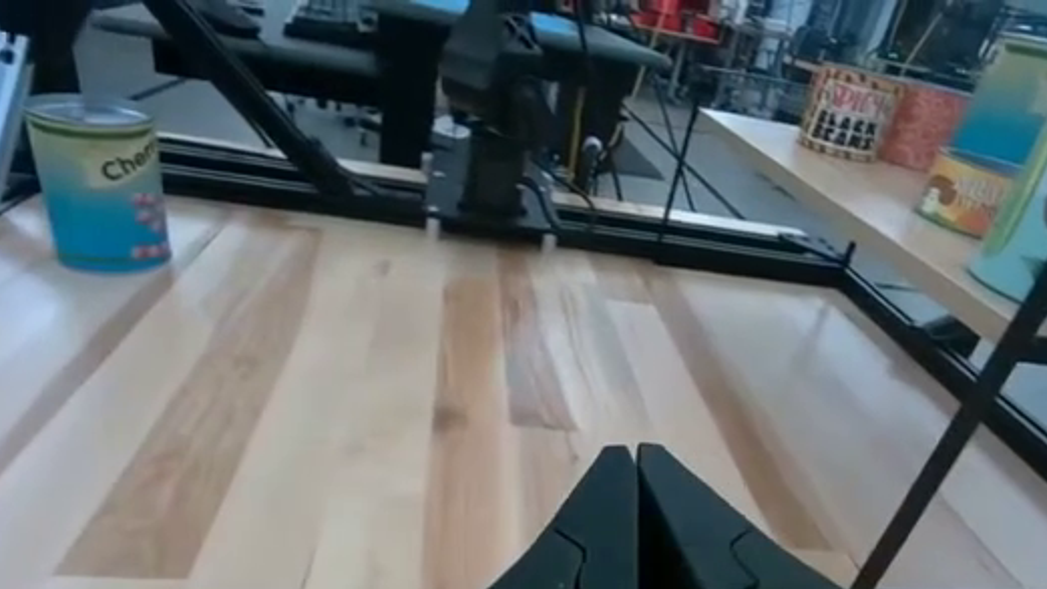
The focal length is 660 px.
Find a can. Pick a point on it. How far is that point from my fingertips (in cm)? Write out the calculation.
Where the fingertips would meet: at (628, 477), depth: about 10.9 cm
Can: at (95, 143), depth: about 38.1 cm
Forward = object depth - fingertip depth = 38.1 - 10.9 = 27.2 cm
Right of the fingertips: about -28.7 cm
Down from the fingertips: about -14.9 cm
Distance = sqrt(forward^2 + right^2 + down^2) = sqrt(27.2^2 + (-28.7)^2 + (-14.9)^2) = 42.3 cm
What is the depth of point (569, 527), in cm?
7.4
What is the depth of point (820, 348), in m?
0.542
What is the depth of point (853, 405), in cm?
47.0
